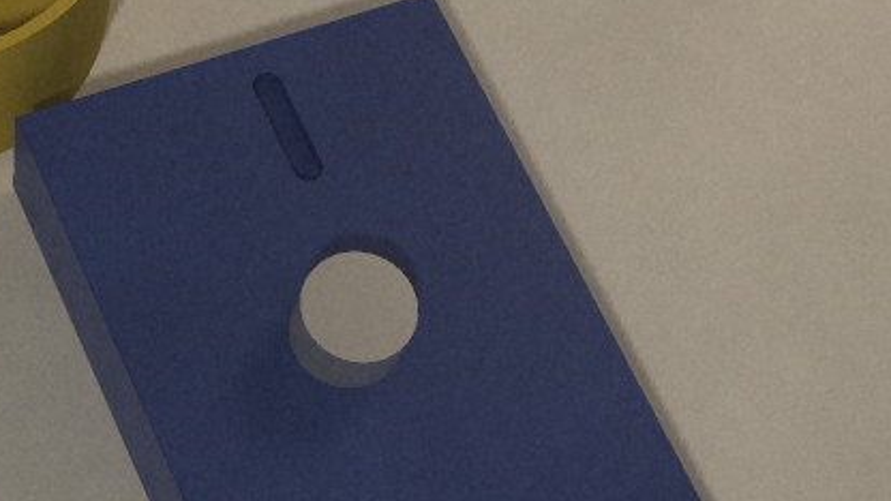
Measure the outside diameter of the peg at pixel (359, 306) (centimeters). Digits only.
3

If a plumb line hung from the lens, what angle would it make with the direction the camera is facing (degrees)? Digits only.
28

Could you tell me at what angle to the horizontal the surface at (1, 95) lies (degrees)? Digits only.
88

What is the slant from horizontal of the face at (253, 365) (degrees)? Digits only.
0

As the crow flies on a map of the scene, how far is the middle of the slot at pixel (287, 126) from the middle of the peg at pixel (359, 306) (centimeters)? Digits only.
6

